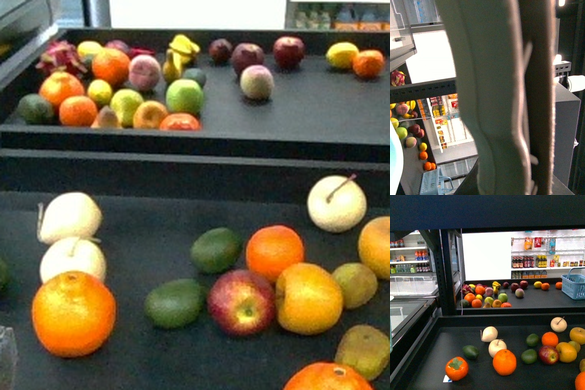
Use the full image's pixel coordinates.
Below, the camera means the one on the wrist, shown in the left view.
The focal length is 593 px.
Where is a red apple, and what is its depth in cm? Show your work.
Position in the image: (240, 301)
Opposite edges: (208, 303), (273, 303)
Size in pixels = 273 - 208 = 65 px
True size ≈ 7.9 cm
Distance = focal length · true size / size in pixels = 593 · 7.9 / 65 = 72.1 cm
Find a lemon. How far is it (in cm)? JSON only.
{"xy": [309, 297], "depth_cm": 70.7}
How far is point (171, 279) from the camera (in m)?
0.82
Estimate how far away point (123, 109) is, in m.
1.28
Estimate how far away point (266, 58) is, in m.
1.69
